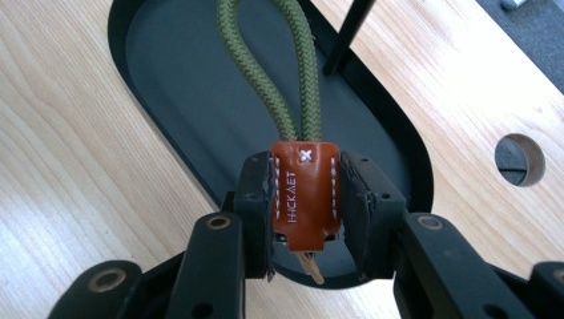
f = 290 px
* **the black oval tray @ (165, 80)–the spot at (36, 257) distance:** 6 inches
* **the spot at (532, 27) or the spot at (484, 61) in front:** the spot at (484, 61)
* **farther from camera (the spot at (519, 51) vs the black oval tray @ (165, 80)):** the spot at (519, 51)
